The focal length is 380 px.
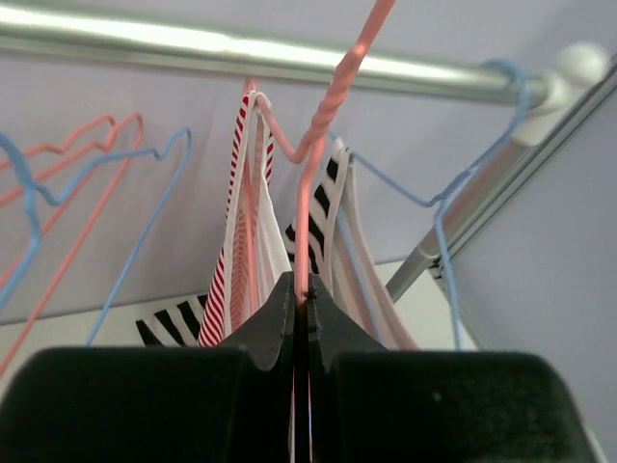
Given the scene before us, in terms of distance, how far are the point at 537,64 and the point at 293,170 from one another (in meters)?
0.37

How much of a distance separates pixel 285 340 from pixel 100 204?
408 mm

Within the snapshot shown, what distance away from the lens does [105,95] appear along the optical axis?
13.05 inches

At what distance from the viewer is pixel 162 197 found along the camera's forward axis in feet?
1.48

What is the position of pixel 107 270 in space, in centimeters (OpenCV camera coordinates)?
(-28.4, 5.0, 52.4)

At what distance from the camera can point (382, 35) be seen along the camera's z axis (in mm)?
390

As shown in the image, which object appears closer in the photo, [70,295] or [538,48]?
[538,48]

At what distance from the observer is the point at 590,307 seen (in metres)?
0.64

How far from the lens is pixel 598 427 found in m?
0.65

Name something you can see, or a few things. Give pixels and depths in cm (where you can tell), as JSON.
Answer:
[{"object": "pink hanger", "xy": [326, 116]}, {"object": "rail", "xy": [145, 39], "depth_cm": 13.2}, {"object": "white post", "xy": [581, 64], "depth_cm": 21.8}]

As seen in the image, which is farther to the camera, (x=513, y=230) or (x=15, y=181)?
(x=513, y=230)

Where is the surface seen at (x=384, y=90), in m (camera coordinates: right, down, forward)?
(0.037, -0.071, 0.184)

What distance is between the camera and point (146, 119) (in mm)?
363

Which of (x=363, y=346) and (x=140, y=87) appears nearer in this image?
(x=363, y=346)

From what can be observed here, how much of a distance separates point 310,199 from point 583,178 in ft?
1.59

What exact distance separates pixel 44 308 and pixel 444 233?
557 millimetres

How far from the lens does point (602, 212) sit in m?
0.61

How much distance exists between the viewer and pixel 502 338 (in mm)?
799
